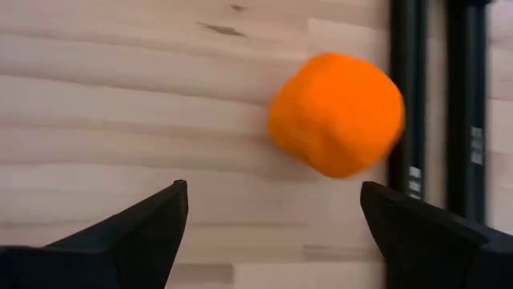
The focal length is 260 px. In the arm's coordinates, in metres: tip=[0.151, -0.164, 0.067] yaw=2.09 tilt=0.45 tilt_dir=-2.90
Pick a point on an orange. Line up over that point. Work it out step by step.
Orange: at (337, 112)
Spot straight below the gripper: (253, 179)
Offset right in the image ≈ 0.035 m
Offset up in the image ≈ 0.037 m
Image right, in the arm's axes = (cos(yaw), sin(yaw)) = (cos(2.09), sin(2.09)) = (-0.496, 0.868)
Image up, in the arm's axes = (-sin(yaw), cos(yaw)) = (-0.868, -0.496)
Move = offset right × image right + offset up × image up = 0.035 × (-0.496, 0.868) + 0.037 × (-0.868, -0.496) = (-0.049, 0.012) m
Target = tip + move = (0.151, -0.164) + (-0.049, 0.012) = (0.102, -0.152) m
Length of the move = √((-0.049)² + 0.012²) = 0.050 m
Lined up before moving (within 0.02 m)? 0.050 ≥ 0.02, so no
